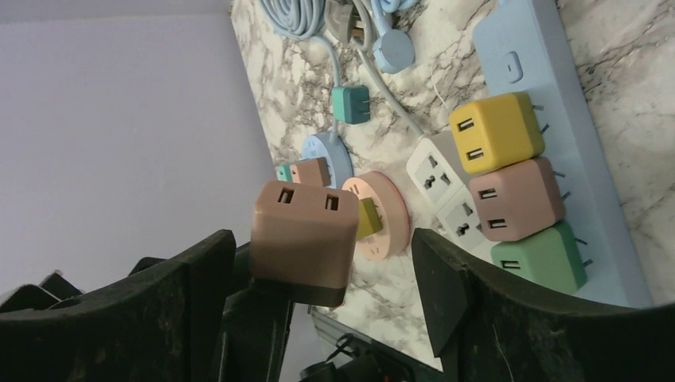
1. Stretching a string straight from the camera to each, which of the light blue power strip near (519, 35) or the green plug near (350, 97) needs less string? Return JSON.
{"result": "the light blue power strip"}
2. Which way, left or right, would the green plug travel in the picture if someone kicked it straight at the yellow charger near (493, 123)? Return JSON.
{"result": "right"}
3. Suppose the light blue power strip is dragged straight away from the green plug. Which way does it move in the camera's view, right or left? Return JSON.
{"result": "right"}
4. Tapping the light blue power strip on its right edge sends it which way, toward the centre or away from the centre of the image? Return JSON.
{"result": "toward the centre"}
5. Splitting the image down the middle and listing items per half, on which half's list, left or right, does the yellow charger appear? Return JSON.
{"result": "right"}
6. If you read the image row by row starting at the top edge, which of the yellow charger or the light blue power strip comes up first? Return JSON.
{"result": "the light blue power strip"}
